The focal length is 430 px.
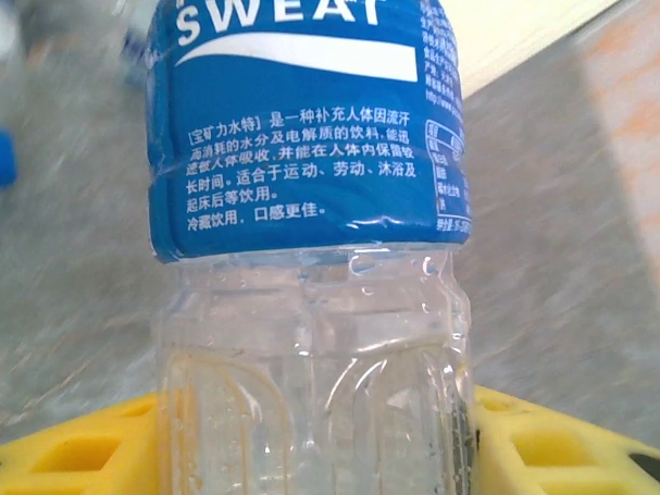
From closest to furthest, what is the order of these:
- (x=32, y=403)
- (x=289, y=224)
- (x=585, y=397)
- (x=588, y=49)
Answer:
(x=289, y=224)
(x=32, y=403)
(x=585, y=397)
(x=588, y=49)

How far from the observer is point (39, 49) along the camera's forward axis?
22.1 cm

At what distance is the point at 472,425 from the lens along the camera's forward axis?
0.075 metres

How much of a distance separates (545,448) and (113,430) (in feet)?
0.237

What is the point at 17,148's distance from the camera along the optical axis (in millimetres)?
202

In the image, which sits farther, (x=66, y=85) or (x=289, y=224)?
(x=66, y=85)

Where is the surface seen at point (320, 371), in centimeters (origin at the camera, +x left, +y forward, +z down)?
(0.1, 5.9, 1.7)

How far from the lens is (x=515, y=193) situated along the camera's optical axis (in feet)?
1.403

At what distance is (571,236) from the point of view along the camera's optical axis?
46.1 centimetres

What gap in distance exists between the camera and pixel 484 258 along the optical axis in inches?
14.53

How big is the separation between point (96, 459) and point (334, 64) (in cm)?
7.4

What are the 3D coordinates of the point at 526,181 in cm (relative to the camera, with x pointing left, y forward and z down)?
(-20.4, 44.6, -6.9)

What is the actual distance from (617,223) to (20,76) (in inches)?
23.84

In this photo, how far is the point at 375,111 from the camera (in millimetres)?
62

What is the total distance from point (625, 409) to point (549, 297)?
136 millimetres

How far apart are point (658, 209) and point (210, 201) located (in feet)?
2.349

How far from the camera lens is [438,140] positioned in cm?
6.8

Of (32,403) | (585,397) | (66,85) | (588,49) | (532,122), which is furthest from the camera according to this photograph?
(588,49)

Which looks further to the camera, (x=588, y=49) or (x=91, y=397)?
(x=588, y=49)

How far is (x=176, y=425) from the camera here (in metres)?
0.062

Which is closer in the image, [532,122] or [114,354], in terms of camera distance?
[114,354]

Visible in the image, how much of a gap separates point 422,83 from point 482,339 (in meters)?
0.307

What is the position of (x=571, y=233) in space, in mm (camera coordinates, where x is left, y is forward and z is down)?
(-260, 464, -15)
